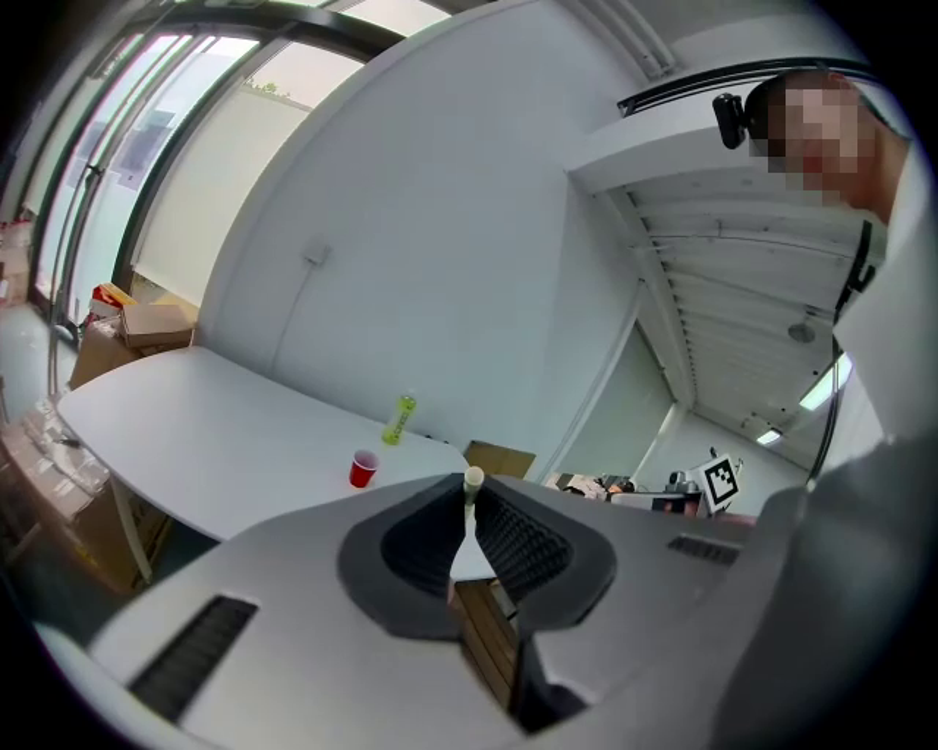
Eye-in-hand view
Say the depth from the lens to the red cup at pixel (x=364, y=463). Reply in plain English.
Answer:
The red cup at pixel (x=364, y=463) appears at a camera distance of 49.2 cm.
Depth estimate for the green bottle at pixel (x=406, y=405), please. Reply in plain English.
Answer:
The depth of the green bottle at pixel (x=406, y=405) is 69.7 cm.
